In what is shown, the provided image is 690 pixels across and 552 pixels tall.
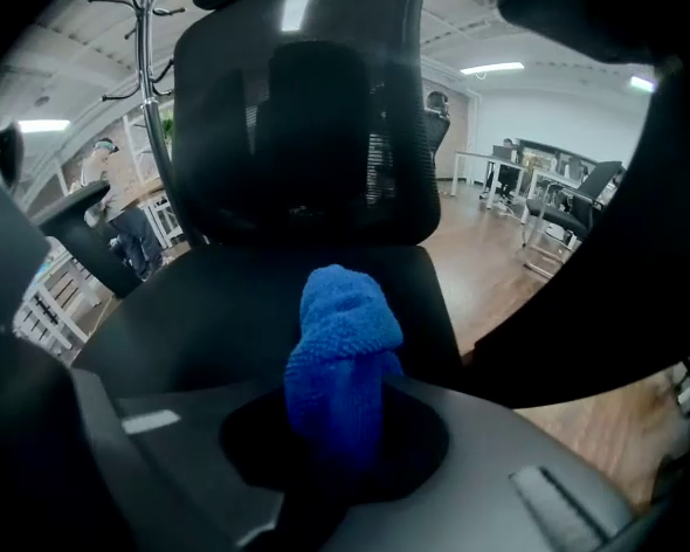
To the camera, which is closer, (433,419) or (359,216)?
(433,419)

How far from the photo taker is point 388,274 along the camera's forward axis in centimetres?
21.1

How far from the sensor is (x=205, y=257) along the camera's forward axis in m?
0.281

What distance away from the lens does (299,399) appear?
0.203 ft

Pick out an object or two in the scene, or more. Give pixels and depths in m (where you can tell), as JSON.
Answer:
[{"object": "backrest", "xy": [303, 111]}, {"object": "seat", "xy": [195, 324]}, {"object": "cloth", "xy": [343, 346], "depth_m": 0.066}]

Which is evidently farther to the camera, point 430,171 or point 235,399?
point 430,171

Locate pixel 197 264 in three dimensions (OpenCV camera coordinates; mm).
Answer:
(-271, -22, 267)

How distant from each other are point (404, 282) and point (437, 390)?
144 mm

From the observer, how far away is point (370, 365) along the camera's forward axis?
2.72 inches

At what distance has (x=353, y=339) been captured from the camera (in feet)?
0.224

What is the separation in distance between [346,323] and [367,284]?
1.11 inches

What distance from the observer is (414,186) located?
0.678 ft

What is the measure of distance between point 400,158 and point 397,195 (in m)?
0.048

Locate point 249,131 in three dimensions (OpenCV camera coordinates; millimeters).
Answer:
(-121, -188, 175)

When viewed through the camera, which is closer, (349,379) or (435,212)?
(349,379)

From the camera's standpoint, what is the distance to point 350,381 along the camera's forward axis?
0.209ft

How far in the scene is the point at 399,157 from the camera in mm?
187

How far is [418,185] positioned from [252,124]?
0.227 m
